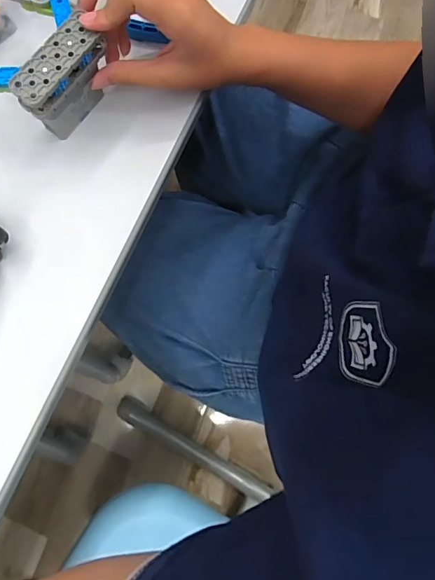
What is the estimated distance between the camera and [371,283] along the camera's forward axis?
262 mm

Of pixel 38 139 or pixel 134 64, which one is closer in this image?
pixel 134 64

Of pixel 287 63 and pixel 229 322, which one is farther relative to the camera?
pixel 229 322

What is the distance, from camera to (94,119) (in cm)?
31.8

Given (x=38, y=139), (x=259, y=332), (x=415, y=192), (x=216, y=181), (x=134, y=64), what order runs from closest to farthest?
(x=415, y=192), (x=134, y=64), (x=38, y=139), (x=259, y=332), (x=216, y=181)

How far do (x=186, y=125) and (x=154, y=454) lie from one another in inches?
29.26

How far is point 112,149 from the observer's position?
1.058 ft

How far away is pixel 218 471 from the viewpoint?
0.90 metres

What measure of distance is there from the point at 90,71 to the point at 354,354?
10.10 inches

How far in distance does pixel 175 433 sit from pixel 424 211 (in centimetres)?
76.9

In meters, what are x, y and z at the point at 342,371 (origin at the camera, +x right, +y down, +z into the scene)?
(0.071, 0.043, 0.268)

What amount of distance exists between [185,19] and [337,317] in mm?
217

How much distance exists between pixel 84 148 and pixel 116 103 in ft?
0.15

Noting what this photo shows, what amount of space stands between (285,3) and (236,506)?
1.13 m

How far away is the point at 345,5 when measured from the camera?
947mm

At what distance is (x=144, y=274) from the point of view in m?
0.48

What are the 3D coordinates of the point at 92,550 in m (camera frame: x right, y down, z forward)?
(-0.163, 0.316, 0.579)

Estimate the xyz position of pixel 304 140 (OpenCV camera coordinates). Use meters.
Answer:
(0.101, -0.181, 0.481)

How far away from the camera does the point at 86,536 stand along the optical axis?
0.58m

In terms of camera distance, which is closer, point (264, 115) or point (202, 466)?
point (264, 115)

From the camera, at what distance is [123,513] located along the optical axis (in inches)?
23.24

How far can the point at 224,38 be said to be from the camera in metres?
0.28

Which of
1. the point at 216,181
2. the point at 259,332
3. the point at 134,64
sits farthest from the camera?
the point at 216,181
